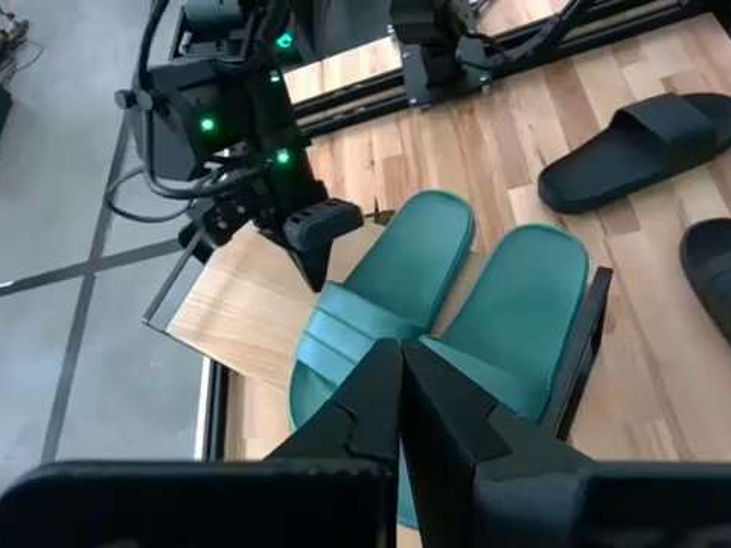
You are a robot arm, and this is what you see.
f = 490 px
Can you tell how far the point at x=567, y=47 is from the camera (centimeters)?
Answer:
Roughly 71.5 cm
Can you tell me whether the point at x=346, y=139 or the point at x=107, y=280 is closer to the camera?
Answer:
The point at x=346, y=139
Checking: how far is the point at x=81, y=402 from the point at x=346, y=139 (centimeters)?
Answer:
Roughly 165.0 cm
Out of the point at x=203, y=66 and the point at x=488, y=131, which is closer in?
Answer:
The point at x=203, y=66
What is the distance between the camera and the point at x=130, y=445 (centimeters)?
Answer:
Roughly 169.0 cm
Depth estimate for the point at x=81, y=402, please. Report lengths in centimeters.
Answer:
Roughly 185.1 cm
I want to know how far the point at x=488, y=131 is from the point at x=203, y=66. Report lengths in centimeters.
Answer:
Roughly 47.0 cm
